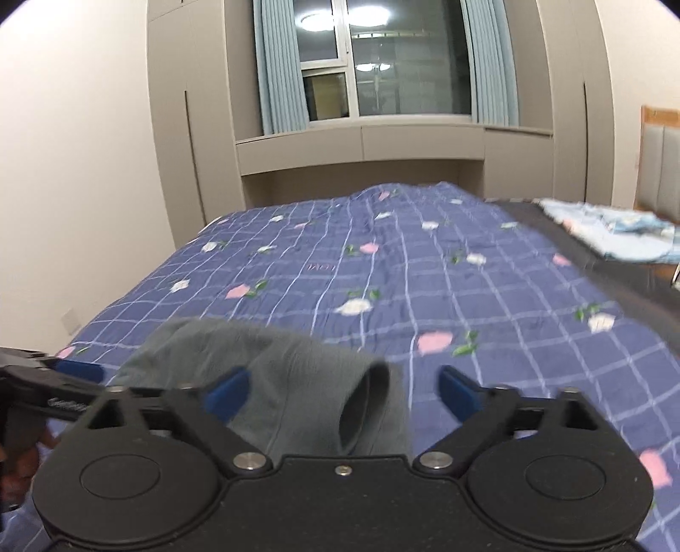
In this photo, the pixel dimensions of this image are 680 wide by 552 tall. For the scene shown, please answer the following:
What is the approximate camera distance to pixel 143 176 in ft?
4.87

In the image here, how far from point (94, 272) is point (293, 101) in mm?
1585

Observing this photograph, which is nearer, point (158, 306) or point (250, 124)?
point (158, 306)

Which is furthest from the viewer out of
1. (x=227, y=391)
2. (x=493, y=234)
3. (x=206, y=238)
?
(x=206, y=238)

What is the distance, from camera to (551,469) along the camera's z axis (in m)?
0.05

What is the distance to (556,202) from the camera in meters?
0.99

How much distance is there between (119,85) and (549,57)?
2449 millimetres

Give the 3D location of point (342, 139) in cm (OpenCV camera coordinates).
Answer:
(-0.9, -80.4, 154.3)

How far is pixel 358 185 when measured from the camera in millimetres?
1808

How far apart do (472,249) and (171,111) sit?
1.83 meters

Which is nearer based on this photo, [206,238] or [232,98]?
[206,238]

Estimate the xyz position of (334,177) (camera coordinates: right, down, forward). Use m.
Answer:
(-0.061, -0.676, 1.793)

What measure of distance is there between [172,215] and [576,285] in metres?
2.03

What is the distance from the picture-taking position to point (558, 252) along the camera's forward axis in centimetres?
53.1

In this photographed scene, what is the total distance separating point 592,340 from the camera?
12.08 inches

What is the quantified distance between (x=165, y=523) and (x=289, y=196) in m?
1.99

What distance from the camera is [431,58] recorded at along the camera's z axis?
1918mm

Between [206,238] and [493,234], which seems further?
[206,238]

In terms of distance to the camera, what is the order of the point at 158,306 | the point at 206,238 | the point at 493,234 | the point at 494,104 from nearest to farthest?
the point at 158,306 → the point at 493,234 → the point at 206,238 → the point at 494,104

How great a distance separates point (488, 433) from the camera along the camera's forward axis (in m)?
0.06

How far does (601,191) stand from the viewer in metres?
1.50

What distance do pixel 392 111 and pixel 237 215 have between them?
5.285 ft

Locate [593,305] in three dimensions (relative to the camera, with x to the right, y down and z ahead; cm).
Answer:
(37.2, 2.1, 36.7)
